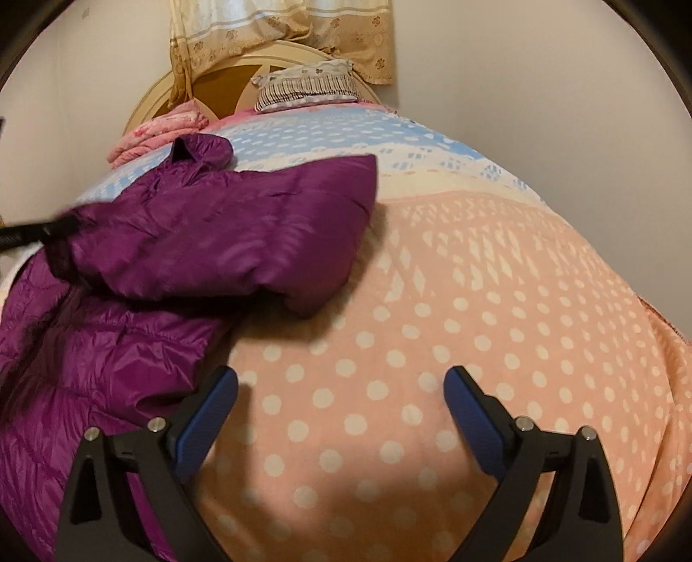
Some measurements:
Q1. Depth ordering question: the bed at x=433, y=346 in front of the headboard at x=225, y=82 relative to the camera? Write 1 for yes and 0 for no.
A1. 1

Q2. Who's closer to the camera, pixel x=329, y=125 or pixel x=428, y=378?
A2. pixel x=428, y=378

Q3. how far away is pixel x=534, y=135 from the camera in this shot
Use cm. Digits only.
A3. 80.4

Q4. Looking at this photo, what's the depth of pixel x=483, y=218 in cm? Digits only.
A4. 21.4

